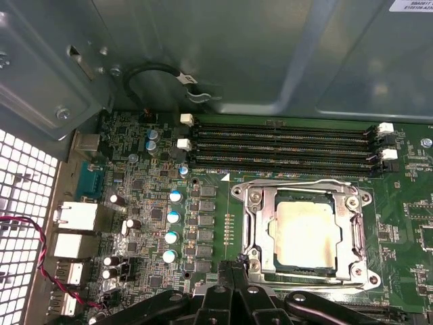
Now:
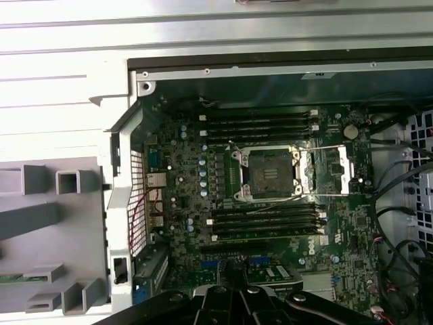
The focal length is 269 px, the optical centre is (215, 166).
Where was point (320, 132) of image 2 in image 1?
[397, 166]
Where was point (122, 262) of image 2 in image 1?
out of view
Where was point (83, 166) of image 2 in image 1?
out of view
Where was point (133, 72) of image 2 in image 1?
out of view
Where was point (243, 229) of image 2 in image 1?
out of view
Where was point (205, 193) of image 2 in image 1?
[172, 257]
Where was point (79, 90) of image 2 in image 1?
hidden
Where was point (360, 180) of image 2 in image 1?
out of view
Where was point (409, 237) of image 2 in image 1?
out of view
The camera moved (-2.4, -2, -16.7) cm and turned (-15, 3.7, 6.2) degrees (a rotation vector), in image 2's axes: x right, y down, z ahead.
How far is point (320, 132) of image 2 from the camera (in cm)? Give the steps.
Same point in image 1: (397, 166)
Lens distortion: small
Corrected for the turn = (397, 166) rotated by (15, -3.7, -6.2) degrees = (375, 76)
Shift in y = 76 − 132 = -56 px
Pixels from centre = 76 − 166 = -90 px
Depth = (focal length × move down − pixels from centre × move ahead) / shift = (269 × (-2) − (-90) × (-16.7)) / (-56) = (-538 − 1503) / (-56) = -2041 / (-56) = 36.4 cm
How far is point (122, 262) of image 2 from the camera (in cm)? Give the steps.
Same point in image 1: out of view, so can't triangulate
Depth by eye ≈ 21.0 cm
